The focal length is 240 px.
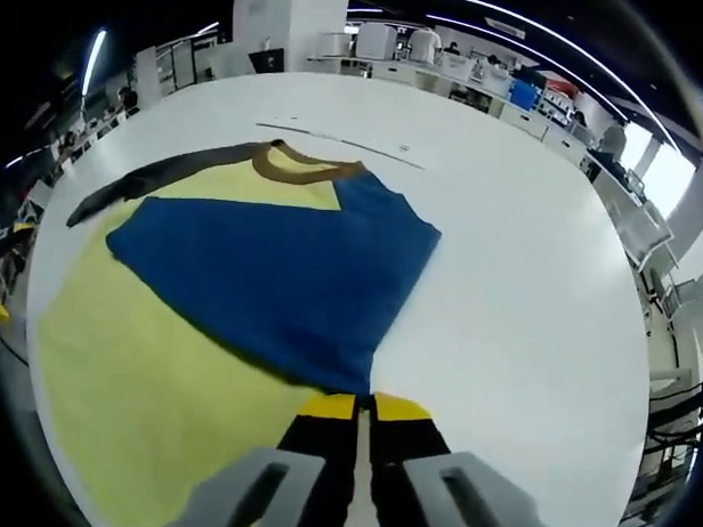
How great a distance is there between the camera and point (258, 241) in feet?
0.548

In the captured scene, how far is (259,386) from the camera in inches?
4.52

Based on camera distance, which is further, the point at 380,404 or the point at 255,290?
the point at 255,290

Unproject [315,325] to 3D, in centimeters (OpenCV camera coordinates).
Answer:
(-2.0, 3.5, 13.1)

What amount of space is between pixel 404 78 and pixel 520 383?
2.297 meters

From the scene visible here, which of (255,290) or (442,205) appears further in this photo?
(442,205)

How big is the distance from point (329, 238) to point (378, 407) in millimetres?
117

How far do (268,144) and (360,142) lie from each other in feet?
0.404

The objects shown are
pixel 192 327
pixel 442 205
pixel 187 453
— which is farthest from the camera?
pixel 442 205

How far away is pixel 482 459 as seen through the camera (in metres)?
0.090

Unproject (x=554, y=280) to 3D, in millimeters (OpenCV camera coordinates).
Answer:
(204, 12, 179)

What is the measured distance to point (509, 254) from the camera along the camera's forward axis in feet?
0.631

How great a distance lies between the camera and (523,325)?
147mm

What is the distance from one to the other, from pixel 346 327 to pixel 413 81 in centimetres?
226.5

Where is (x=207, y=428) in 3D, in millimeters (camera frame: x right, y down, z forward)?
(-84, 91, 94)

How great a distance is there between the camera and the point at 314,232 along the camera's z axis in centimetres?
17.4

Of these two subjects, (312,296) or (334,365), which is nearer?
(334,365)

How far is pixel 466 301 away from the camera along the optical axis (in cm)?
15.8

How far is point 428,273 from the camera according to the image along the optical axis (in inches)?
6.72

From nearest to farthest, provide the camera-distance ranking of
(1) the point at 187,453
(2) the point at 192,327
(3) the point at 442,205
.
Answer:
(1) the point at 187,453
(2) the point at 192,327
(3) the point at 442,205

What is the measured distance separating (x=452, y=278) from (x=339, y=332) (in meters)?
0.096

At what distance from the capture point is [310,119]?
35.9cm

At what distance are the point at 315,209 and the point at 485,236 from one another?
159mm
